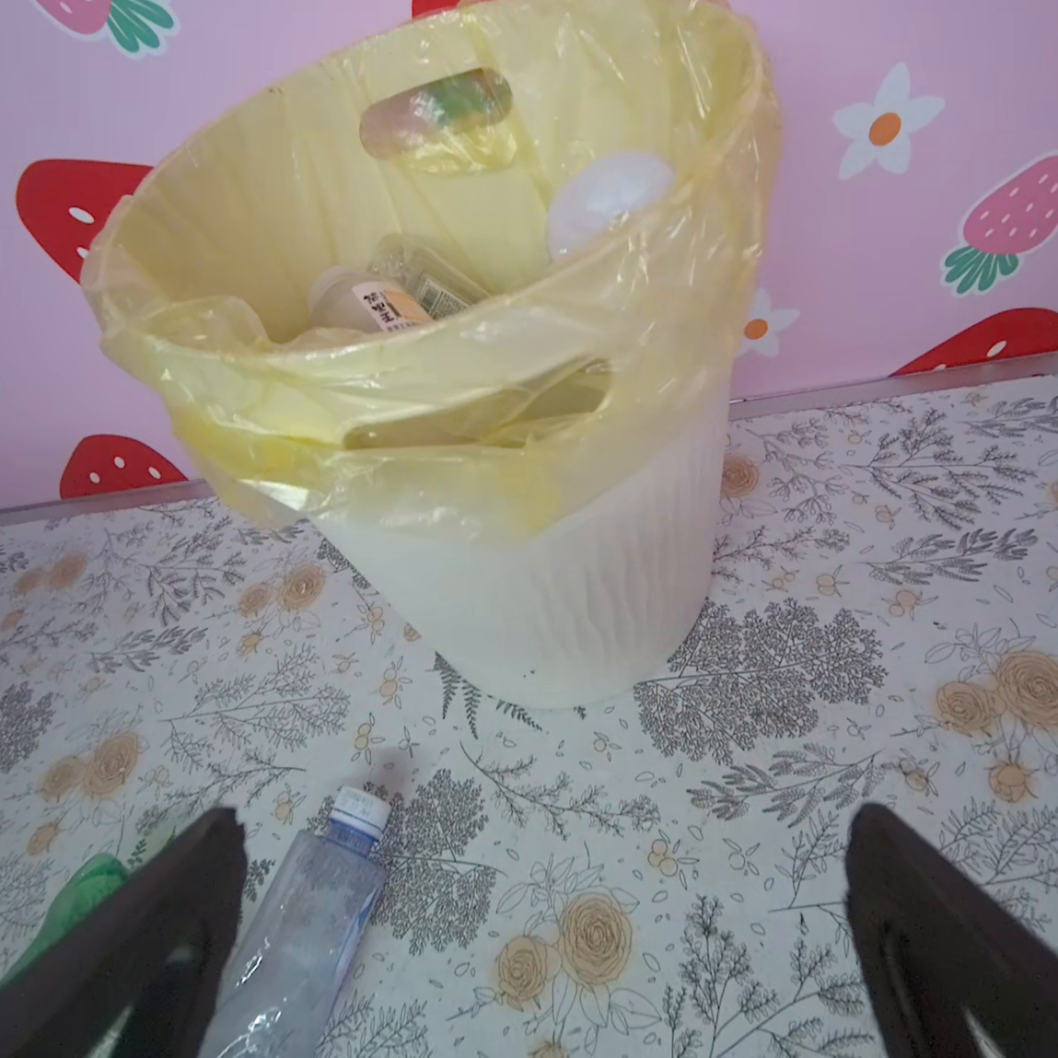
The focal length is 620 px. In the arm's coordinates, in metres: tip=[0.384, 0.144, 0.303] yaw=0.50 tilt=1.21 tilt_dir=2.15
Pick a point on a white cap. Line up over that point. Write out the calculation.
White cap: at (363, 810)
Where the gripper would land: (667, 1009)
Error right in the image ≈ -0.158 m
Error up in the image ≈ 0.085 m
Image right, in the arm's axes = (cos(yaw), sin(yaw)) = (cos(0.50), sin(0.50)) = (0.878, 0.479)
Image up, in the arm's axes = (-sin(yaw), cos(yaw)) = (-0.479, 0.878)
Move = error right × image right + error up × image up = -0.158 × (0.878, 0.479) + 0.085 × (-0.479, 0.878) = (-0.179, -0.001) m
Target = tip + move = (0.384, 0.144) + (-0.179, -0.001) = (0.205, 0.143) m
Distance to move = √((-0.179)² + (-0.001)²) = 0.179 m
Already lined up (within 0.02 m)? 0.179 ≥ 0.02, so no
